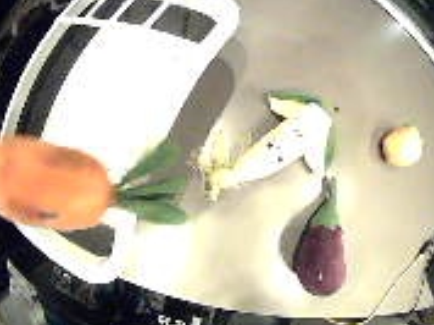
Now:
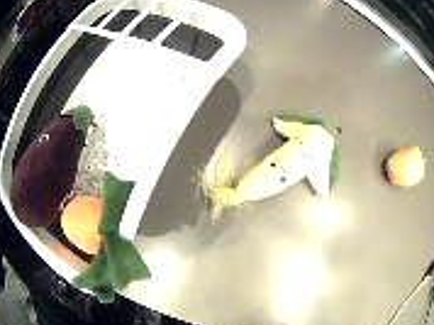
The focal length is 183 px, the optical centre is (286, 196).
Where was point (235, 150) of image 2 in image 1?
[231, 130]
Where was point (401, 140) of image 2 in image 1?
[398, 120]
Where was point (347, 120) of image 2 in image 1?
[344, 100]
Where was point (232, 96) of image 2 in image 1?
[227, 76]
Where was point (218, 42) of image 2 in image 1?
[210, 23]
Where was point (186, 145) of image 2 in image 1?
[181, 127]
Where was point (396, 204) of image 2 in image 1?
[391, 183]
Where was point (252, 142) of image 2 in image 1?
[248, 123]
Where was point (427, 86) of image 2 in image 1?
[427, 65]
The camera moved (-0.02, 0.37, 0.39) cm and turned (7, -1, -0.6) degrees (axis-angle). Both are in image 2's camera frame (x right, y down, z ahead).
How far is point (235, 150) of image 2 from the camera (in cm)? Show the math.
Match in image 1: (231, 130)
Lens distortion: small
With the camera's turn undone = (231, 130) rotated by (-7, 1, 0.6) degrees = (237, 154)
Disparity in y = 154 - 150 = 4 px, too small to triangulate
Estimated depth ~ 29.4 cm
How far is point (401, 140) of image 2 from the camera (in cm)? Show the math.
Match in image 1: (398, 120)
Lens distortion: too large to triangulate
Estimated depth ~ 44.3 cm
